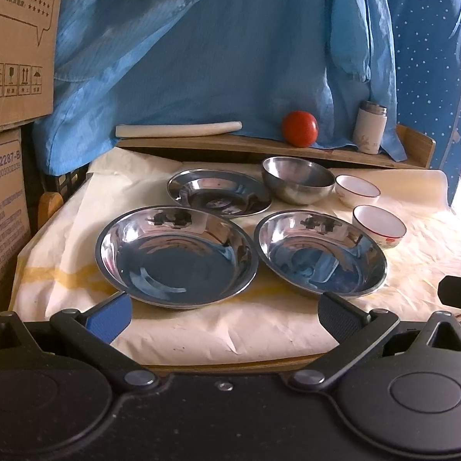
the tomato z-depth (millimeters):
496
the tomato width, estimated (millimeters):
70
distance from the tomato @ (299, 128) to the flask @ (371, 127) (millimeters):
176
